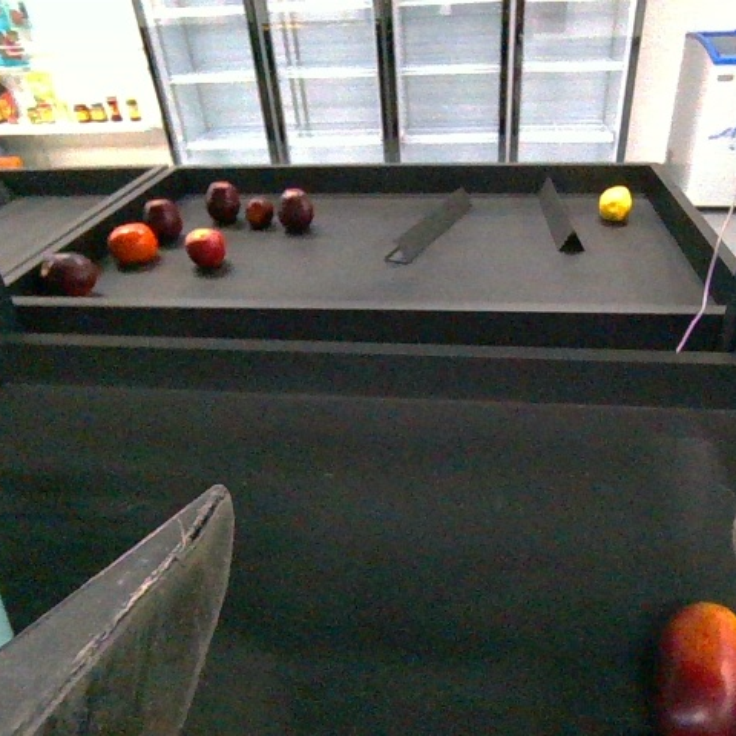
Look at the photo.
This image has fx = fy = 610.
Which side of centre would the glossy red apple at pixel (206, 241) appear on in a copy of this photo wrongly mirrored left-to-right once, right or left? Answer: right
Looking from the camera, where would a wedge on the yellow fruit at pixel (614, 200) stop it from drifting sideways into the glossy red apple, right or left? Answer: left
To get rid of the yellow fruit at pixel (614, 200) with a single half-width crop, which side should I cut away, right or left? Answer: right
Viewed in portrait after an anticlockwise quarter-turn, does the black tray at pixel (479, 528) lie toward the bottom or top? Answer: top
